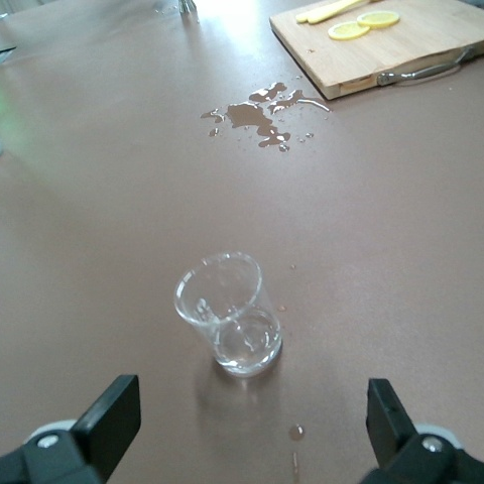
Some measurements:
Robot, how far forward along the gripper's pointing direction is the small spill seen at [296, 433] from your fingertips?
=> around 3.4 cm
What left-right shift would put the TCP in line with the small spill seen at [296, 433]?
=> 1.9 cm right
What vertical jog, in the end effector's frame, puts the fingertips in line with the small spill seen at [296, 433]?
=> 4.3 cm down
